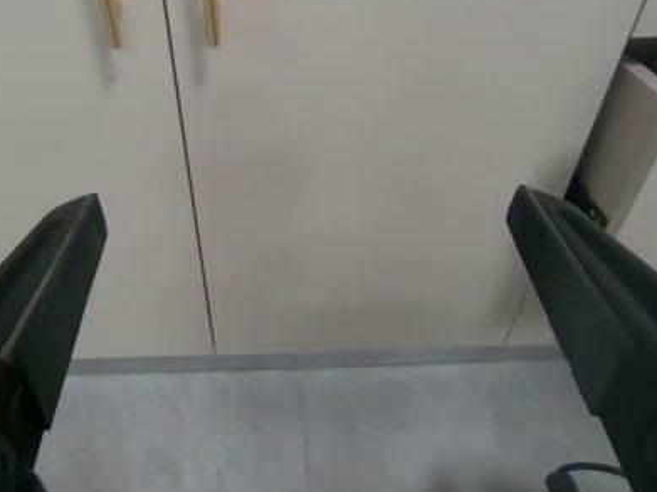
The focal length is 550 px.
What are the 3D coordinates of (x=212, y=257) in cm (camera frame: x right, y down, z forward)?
(-12.9, 1.3, 59.5)

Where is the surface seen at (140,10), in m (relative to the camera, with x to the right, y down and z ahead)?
(-0.148, -0.185, 0.409)

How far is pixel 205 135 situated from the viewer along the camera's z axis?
491mm

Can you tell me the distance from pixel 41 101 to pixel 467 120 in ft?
1.26

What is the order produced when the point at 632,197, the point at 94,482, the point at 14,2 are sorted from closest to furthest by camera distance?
1. the point at 14,2
2. the point at 632,197
3. the point at 94,482

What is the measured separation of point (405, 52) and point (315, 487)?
0.53 m

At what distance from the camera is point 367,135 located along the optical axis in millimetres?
515

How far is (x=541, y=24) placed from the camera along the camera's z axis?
467 millimetres

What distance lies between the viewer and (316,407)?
2.573 ft

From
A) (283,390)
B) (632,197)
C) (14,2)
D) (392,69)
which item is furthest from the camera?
(283,390)

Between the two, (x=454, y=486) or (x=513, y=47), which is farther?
(x=454, y=486)

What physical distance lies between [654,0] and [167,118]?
0.42 meters

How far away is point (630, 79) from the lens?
1.717ft

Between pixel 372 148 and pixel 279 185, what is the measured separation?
0.10 m

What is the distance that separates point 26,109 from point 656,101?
0.55m

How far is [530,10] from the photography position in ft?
1.50

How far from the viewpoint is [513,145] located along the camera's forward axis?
546 mm

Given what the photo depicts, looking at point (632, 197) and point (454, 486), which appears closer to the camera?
point (632, 197)

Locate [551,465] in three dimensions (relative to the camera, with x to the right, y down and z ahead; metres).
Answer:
(0.291, 0.290, 0.757)

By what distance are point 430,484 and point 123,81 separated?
603 mm

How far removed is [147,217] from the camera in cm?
54.5

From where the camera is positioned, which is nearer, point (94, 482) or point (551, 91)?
point (551, 91)

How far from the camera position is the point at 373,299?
0.67 m
